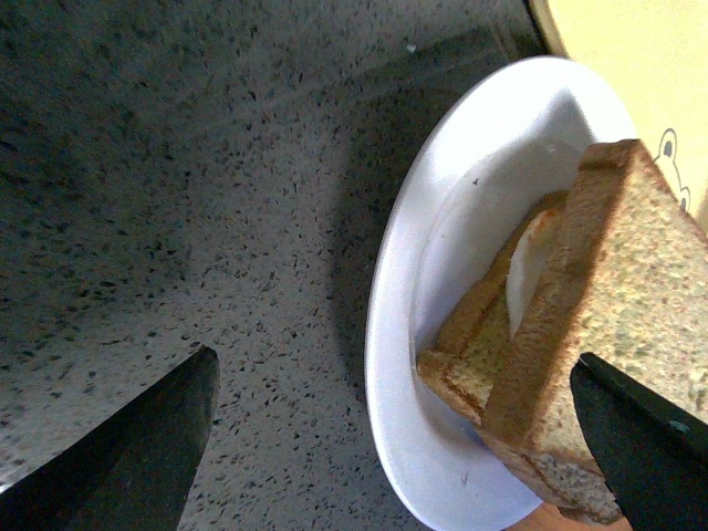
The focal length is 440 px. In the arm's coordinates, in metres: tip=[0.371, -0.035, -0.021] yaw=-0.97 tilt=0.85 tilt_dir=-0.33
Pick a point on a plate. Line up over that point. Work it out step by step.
Plate: at (388, 332)
Where the gripper would land: (267, 329)
Error right in the image ≈ 0.028 m
Error up in the image ≈ 0.000 m
Image right, in the arm's axes = (cos(yaw), sin(yaw)) = (cos(-0.97), sin(-0.97)) = (0.565, -0.825)
Image up, in the arm's axes = (-sin(yaw), cos(yaw)) = (0.825, 0.565)
Move = error right × image right + error up × image up = 0.028 × (0.565, -0.825) + 0.000 × (0.825, 0.565) = (0.016, -0.023) m
Target = tip + move = (0.371, -0.035) + (0.016, -0.023) = (0.387, -0.058) m
Distance to move = √(0.016² + (-0.023)²) = 0.028 m
Lined up before the move (within 0.02 m)? 0.028 ≥ 0.02, so no
